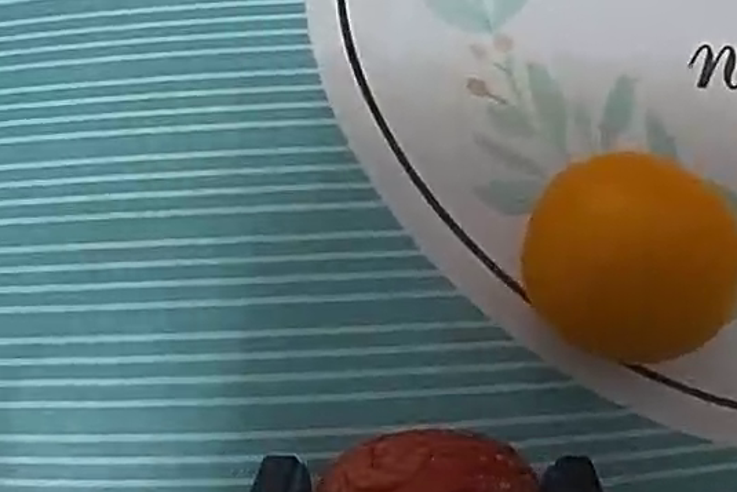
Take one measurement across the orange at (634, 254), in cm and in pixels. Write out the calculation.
True span ≈ 3.2 cm
Edge pixels: (601, 356), (666, 160)
Span in the image = √((666 - 601)² + (356 - 160)²) = 206 px
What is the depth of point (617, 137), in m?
0.156
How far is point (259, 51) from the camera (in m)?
0.157
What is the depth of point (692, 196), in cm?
12.4
